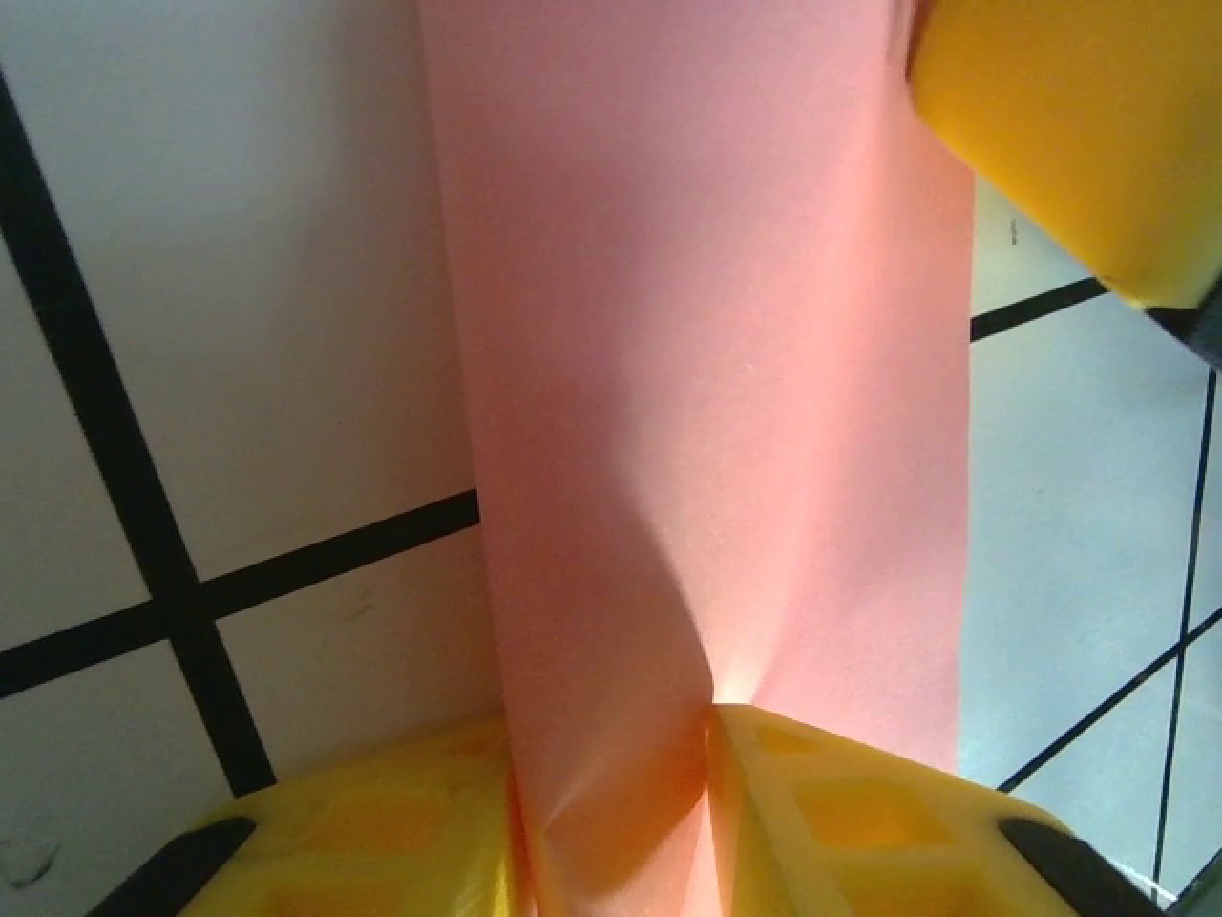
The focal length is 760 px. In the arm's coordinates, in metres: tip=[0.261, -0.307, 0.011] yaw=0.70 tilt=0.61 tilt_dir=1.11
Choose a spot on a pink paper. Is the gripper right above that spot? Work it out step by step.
Pink paper: at (711, 220)
Where the gripper would land: (618, 738)
Offset right in the image ≈ 0.011 m
Offset up in the image ≈ 0.061 m
Image right, in the arm's axes = (cos(yaw), sin(yaw)) = (cos(0.70), sin(0.70)) = (0.765, 0.644)
Image up, in the arm's axes = (-sin(yaw), cos(yaw)) = (-0.644, 0.765)
Move = offset right · image right + offset up · image up = 0.011 · (0.765, 0.644) + 0.061 · (-0.644, 0.765) = (-0.031, 0.054) m
Goal = tip + move = (0.261, -0.307) + (-0.031, 0.054) = (0.230, -0.253) m
Length of the move = √((-0.031)² + 0.054²) = 0.062 m
Lined up (within 0.02 m)? 0.062 ≥ 0.02, so no
